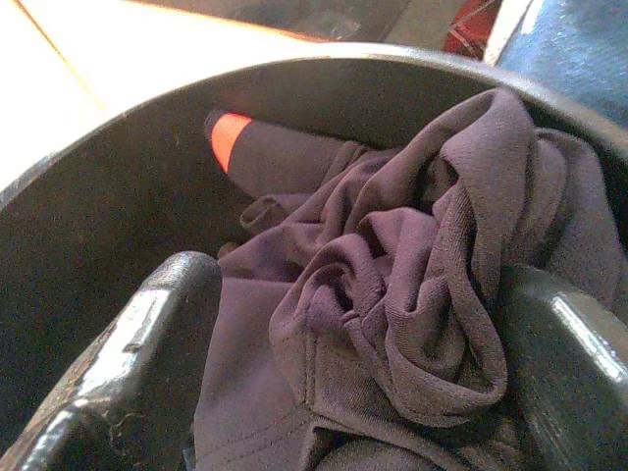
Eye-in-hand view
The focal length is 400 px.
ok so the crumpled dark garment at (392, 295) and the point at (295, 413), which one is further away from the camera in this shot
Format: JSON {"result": "point at (295, 413)"}
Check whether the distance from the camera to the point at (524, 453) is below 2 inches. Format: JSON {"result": false}
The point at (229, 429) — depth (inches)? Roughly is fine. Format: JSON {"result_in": 5}
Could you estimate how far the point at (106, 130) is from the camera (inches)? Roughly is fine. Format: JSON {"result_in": 8}
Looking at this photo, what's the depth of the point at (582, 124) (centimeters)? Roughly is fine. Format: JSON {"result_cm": 14}
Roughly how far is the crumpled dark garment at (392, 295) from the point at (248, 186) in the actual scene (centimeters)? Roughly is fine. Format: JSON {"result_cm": 17}
